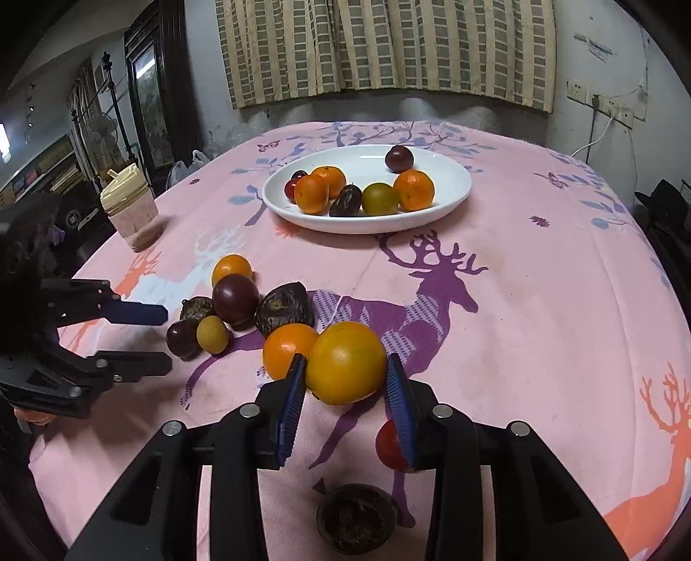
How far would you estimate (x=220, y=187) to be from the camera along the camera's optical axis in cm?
39.8

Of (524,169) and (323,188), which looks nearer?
(323,188)

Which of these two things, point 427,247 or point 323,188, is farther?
point 323,188

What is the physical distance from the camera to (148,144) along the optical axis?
119.1 centimetres

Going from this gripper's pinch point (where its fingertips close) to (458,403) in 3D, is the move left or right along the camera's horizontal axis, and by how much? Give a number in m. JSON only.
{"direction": "right", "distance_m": 0.063}

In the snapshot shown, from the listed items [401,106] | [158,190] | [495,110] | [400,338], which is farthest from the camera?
[158,190]

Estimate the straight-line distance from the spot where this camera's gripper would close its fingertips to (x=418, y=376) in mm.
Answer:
48

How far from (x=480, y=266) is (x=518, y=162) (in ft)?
1.119

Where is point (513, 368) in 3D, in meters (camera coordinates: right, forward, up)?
(0.106, 0.141, -0.047)

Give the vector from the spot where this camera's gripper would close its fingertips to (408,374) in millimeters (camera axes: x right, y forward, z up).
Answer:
(35, 22, -11)

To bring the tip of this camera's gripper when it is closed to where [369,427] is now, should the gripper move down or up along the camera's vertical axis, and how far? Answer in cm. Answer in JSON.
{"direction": "down", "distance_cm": 3.7}

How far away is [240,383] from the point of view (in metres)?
0.160

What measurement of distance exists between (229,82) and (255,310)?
1.362 metres

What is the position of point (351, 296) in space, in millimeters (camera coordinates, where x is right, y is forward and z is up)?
(3, 200, -2)

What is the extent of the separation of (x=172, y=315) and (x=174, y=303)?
0.054 feet

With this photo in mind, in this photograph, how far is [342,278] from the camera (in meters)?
0.214

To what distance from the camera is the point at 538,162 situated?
1.246 feet

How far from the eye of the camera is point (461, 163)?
368 mm

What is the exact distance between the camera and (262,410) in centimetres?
7.7

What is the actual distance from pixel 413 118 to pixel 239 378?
3.567 ft

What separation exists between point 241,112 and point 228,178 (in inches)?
42.21

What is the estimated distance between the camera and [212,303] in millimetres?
184

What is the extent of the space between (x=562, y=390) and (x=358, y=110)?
1.159 metres

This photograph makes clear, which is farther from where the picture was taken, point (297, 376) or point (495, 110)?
point (495, 110)

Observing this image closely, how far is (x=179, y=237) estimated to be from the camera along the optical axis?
0.995 feet

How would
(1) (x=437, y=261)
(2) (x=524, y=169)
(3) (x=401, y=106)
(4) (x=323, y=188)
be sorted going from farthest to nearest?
(3) (x=401, y=106), (2) (x=524, y=169), (4) (x=323, y=188), (1) (x=437, y=261)

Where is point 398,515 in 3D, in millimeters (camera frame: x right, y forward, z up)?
(25, 96, -109)
